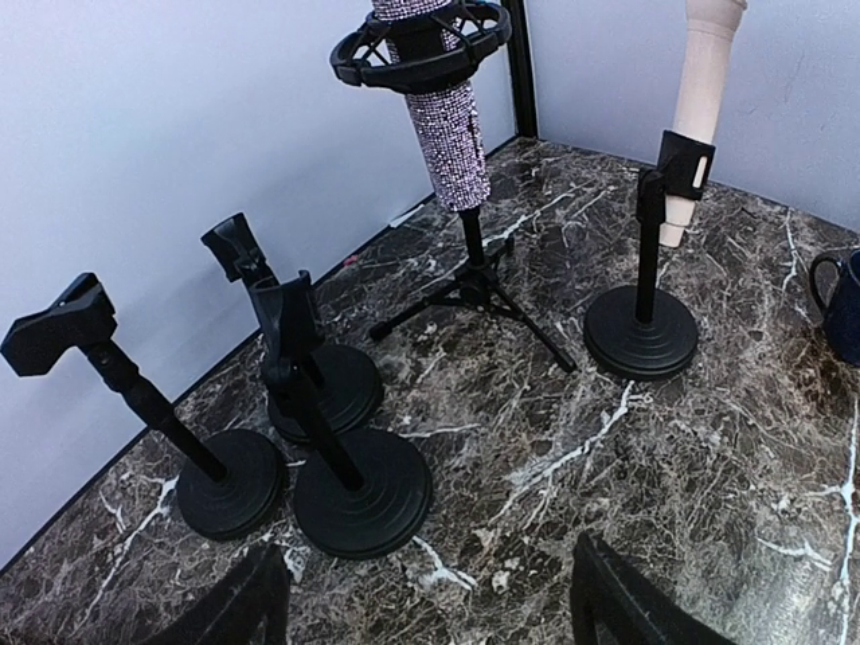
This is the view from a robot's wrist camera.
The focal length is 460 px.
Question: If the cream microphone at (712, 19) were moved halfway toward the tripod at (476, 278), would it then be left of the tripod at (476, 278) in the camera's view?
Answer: no

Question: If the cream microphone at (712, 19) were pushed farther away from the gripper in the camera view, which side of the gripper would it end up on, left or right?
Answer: right

